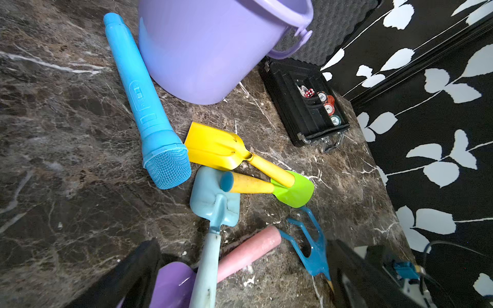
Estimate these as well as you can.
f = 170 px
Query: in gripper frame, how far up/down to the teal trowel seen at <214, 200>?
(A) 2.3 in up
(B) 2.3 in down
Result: (B)
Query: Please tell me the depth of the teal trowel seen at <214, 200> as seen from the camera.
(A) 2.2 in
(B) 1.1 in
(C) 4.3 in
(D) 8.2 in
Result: (D)
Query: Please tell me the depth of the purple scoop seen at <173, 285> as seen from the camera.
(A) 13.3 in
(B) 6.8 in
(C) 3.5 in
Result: (B)
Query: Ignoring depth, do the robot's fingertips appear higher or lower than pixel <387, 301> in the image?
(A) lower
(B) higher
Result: (B)
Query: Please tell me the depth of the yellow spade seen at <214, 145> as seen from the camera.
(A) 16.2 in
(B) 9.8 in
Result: (B)
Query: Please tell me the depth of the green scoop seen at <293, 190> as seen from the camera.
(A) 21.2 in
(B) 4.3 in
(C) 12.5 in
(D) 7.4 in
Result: (C)
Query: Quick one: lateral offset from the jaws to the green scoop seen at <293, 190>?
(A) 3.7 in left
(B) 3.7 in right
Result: (B)
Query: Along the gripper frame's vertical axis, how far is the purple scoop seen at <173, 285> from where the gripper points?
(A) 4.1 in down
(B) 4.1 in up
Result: (A)
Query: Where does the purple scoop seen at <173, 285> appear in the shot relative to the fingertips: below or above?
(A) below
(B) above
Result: (A)
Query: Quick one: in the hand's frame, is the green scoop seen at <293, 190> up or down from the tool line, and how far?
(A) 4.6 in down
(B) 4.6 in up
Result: (A)
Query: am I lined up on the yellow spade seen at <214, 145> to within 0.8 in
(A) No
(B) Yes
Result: (A)
